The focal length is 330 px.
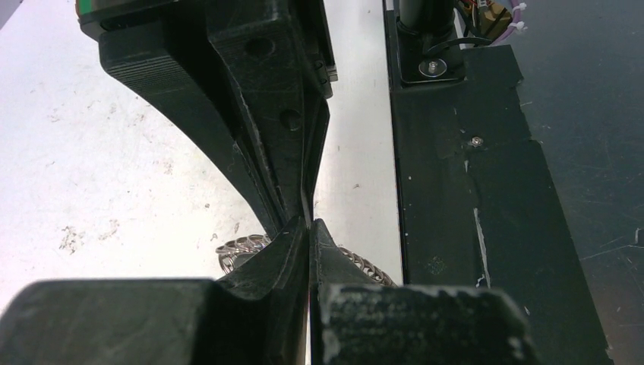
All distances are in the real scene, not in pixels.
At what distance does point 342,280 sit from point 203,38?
84mm

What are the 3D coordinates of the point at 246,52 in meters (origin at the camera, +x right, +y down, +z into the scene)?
(-0.021, -0.038, 0.092)

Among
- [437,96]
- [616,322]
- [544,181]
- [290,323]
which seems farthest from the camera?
[437,96]

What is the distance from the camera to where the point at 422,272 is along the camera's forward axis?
275 millimetres

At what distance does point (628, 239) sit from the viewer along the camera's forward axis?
25.7 centimetres

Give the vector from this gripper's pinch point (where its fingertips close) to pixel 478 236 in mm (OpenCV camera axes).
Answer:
(140, 26, 130)

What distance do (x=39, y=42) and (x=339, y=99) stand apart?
562 mm

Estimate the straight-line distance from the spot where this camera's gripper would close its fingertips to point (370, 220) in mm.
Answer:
165

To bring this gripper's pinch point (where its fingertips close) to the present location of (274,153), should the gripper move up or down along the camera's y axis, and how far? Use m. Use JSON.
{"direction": "up", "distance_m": 0.030}

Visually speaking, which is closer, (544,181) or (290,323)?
(290,323)

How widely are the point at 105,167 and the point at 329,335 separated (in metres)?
0.451

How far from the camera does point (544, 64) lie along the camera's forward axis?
35.2 cm

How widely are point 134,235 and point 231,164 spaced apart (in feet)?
0.883

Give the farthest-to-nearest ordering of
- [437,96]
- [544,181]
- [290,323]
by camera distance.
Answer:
[437,96] > [544,181] > [290,323]

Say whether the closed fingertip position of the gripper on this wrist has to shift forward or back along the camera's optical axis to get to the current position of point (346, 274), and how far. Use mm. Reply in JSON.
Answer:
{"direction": "back", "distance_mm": 68}

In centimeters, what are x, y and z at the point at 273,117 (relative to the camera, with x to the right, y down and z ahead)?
(-1.7, -2.5, 11.8)

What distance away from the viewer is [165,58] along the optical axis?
3.57 inches

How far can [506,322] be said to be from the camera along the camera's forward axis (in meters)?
0.031

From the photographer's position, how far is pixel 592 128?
12.07 inches

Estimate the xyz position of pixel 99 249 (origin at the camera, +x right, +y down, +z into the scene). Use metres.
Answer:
(-0.232, 0.066, 0.342)

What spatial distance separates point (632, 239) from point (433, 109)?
200 millimetres

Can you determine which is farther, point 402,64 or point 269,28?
point 402,64

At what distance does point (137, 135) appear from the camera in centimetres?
41.2

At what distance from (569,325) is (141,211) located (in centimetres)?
40.1

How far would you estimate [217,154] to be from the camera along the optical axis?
130 mm

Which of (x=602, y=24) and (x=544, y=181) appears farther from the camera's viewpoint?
(x=602, y=24)

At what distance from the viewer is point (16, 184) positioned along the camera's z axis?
1.341ft
